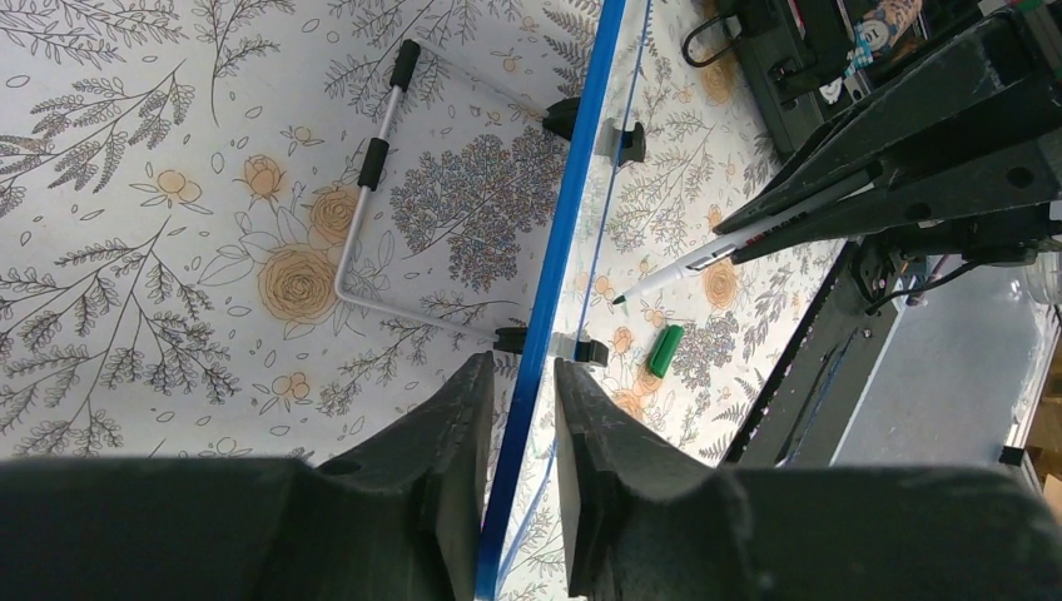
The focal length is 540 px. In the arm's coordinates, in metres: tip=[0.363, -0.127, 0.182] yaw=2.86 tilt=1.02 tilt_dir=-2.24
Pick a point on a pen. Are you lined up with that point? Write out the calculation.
Pen: at (860, 182)
Where the gripper would land if lowered straight down: (365, 350)
Error right in the image ~ 0.161 m
Error up in the image ~ 0.077 m
Image right, in the arm's axes = (cos(yaw), sin(yaw)) = (cos(2.86), sin(2.86)) = (-0.961, 0.278)
Image up, in the arm's axes = (-sin(yaw), cos(yaw)) = (-0.278, -0.961)
Move = error right * image right + error up * image up = 0.161 * (-0.961, 0.278) + 0.077 * (-0.278, -0.961) = (-0.176, -0.029) m
Goal = tip + move = (0.363, -0.127) + (-0.176, -0.029) = (0.187, -0.156) m
Distance to move = sqrt((-0.176)**2 + (-0.029)**2) = 0.178 m
Lined up (within 0.02 m)? 0.178 >= 0.02, so no
